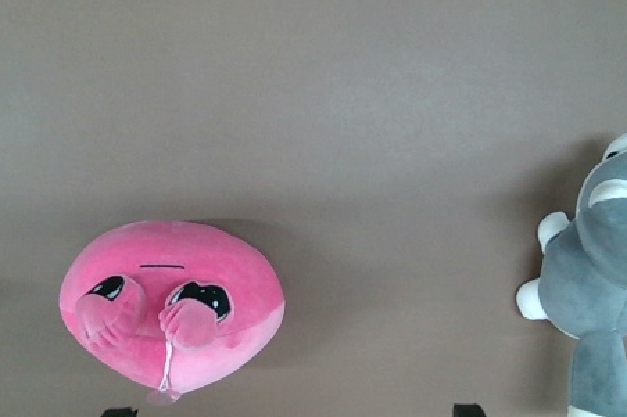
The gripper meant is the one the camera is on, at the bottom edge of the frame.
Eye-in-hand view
How far ahead, along the approach direction, is the pink toy from the gripper fingers? [inches] Round it. Reply in plain English.
=> Measured along the approach axis, the fingertips are short of the pink toy by 8 inches.
You're trying to reach the pink toy. Move left or right? Reply in plain English.
=> With the gripper as reference, the pink toy sits to the left.
